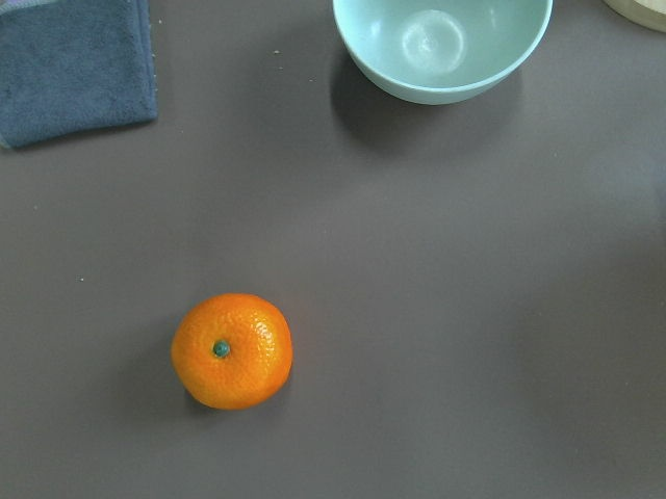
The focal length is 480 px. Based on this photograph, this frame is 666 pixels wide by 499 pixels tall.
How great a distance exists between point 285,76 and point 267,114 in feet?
0.11

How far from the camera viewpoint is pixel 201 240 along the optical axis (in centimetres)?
34.6

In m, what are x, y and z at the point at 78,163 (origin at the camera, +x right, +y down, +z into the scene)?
(-0.193, -0.064, 0.364)

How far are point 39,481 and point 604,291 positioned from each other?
0.40 m

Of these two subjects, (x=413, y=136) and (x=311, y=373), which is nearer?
(x=311, y=373)

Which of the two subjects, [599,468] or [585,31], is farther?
[585,31]

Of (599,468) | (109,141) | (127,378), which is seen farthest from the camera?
(109,141)

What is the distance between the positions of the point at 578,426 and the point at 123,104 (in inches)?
15.14

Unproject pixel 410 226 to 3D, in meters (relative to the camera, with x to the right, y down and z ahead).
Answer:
(0.053, -0.015, 0.334)

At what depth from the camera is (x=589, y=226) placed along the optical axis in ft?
1.06

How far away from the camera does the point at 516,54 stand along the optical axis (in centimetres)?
29.9

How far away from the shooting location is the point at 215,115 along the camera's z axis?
1.184 ft

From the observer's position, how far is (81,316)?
1.127 ft

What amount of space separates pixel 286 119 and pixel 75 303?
0.20 metres

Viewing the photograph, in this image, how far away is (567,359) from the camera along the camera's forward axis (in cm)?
31.1

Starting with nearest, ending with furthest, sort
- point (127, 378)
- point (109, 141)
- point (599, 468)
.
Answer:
1. point (599, 468)
2. point (127, 378)
3. point (109, 141)

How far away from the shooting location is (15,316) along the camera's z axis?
1.139 ft

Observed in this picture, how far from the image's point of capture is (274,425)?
0.32m

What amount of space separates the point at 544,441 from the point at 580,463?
0.02m

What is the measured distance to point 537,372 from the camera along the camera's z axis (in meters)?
0.31

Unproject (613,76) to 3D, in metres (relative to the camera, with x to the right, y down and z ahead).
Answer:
(0.198, -0.122, 0.340)

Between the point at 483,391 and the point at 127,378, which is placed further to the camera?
the point at 127,378

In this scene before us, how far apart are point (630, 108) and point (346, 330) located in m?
0.25
